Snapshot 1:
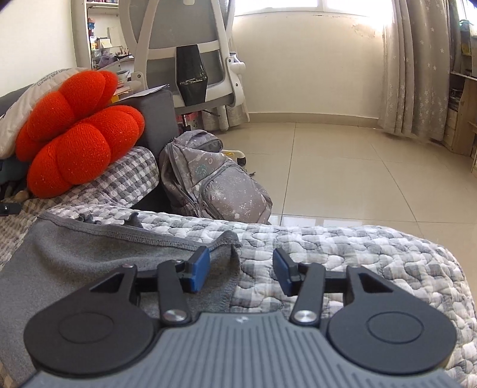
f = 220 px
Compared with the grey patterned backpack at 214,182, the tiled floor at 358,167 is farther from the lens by 0.469 metres.
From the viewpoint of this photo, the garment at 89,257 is 0.197 metres away.
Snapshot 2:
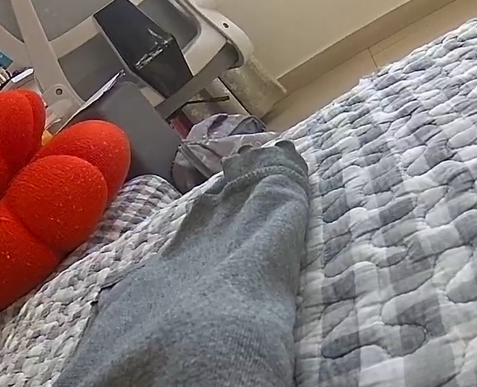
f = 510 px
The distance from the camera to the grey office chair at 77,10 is 1.051 metres.
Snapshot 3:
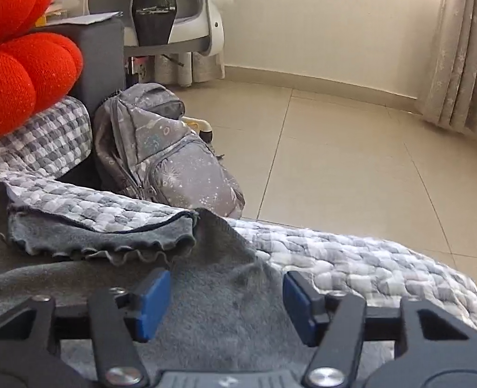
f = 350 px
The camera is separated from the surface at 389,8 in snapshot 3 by 1.654 metres.
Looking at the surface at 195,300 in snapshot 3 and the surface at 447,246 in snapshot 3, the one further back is the surface at 447,246 in snapshot 3.
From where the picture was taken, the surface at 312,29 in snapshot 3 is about 1.835 metres away.
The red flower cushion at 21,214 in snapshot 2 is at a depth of 0.598 metres.
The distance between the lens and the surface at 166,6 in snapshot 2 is 1.173 metres.
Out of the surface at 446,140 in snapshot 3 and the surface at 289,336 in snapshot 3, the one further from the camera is the surface at 446,140 in snapshot 3.
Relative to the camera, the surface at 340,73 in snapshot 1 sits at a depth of 1.544 metres.
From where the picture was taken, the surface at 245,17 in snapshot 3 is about 1.874 metres away.
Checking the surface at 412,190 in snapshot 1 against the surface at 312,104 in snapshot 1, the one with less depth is the surface at 412,190 in snapshot 1.
